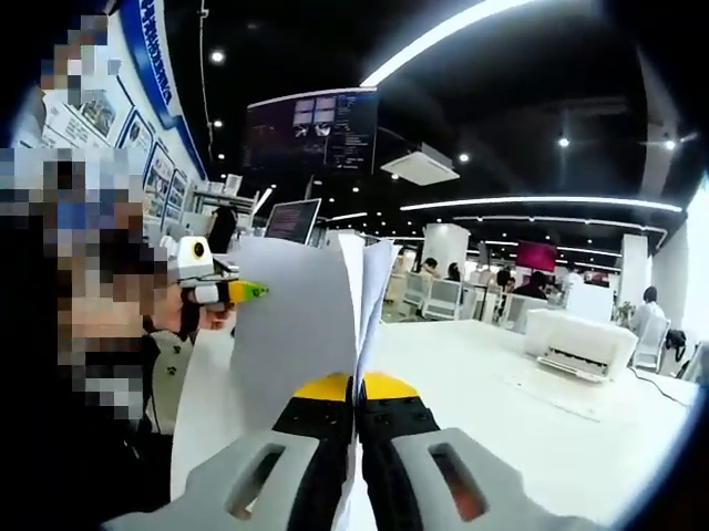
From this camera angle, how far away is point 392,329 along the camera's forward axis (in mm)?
756

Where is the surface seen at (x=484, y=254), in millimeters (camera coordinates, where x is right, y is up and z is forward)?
(2193, 236, 3517)

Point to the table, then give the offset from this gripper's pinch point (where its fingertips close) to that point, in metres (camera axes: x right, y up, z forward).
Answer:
(499, 387), offset (0.286, -0.190, 0.241)

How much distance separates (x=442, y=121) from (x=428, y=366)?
293.5 centimetres

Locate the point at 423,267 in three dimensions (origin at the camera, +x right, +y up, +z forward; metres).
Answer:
(1.103, 0.028, 3.639)

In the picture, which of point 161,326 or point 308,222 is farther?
point 308,222

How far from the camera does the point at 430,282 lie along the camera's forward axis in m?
3.23

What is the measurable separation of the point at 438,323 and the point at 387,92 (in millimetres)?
2487

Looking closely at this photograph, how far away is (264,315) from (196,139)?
4293mm

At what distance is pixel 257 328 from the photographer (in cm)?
27.0

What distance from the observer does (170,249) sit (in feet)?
0.84

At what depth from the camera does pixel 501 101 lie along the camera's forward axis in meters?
1.62

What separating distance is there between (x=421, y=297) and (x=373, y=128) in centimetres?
303.0

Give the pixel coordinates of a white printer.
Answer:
(579, 345)

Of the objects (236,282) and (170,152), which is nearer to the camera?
(236,282)

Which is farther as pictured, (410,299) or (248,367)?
(410,299)

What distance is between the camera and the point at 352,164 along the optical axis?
76.5cm

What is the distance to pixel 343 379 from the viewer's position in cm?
10.2

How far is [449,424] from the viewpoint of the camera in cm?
25.7
